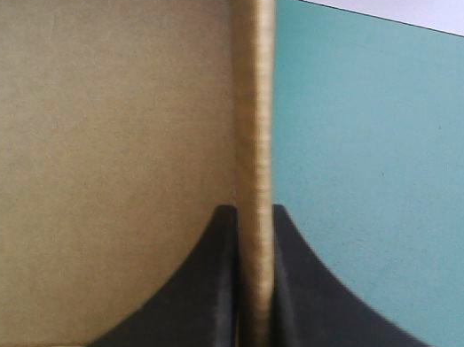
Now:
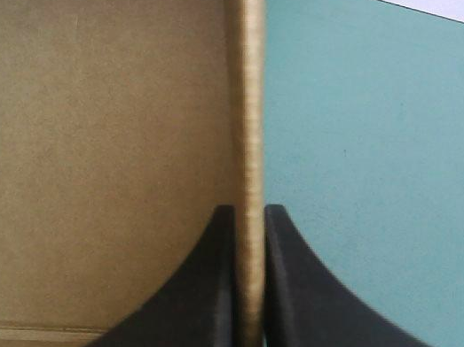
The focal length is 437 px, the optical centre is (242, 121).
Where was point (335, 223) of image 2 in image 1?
[373, 246]
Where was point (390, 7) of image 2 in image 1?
[422, 31]
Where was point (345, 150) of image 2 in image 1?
[381, 173]
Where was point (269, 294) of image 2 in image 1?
on the gripper
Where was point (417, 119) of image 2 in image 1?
[454, 141]
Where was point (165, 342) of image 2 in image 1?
on the gripper
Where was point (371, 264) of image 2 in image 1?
[411, 288]
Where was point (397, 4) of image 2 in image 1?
[430, 28]
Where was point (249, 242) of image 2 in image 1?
moved
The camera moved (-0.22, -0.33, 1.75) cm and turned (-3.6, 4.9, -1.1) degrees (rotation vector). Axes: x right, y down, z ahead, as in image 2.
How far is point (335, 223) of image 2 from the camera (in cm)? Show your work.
Match in image 1: (373, 246)
Lens distortion: small
Without the rotation = (373, 246) rotated by (3.6, -4.9, 1.1) degrees = (329, 217)
Parallax in x = 329 - 335 = -6 px, too small to triangulate
Estimated depth ≈ 42.0 cm
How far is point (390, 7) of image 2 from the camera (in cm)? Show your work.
Match in image 1: (422, 31)
Lens distortion: small
Without the rotation = (422, 31) rotated by (3.6, -4.9, 1.1) degrees = (384, 8)
Parallax in x = 384 - 390 = -6 px, too small to triangulate
Estimated depth ≈ 54.1 cm
